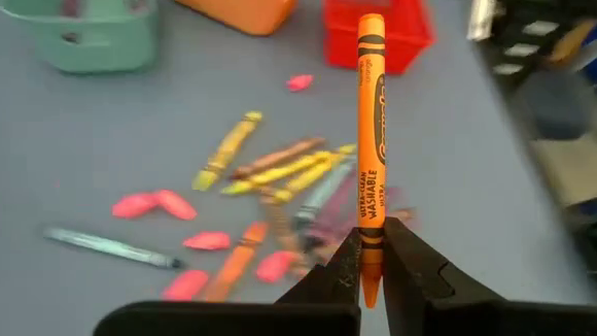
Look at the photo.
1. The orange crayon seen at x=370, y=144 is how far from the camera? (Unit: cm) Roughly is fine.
Approximately 10 cm
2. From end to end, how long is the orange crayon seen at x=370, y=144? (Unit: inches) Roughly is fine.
Approximately 3 in
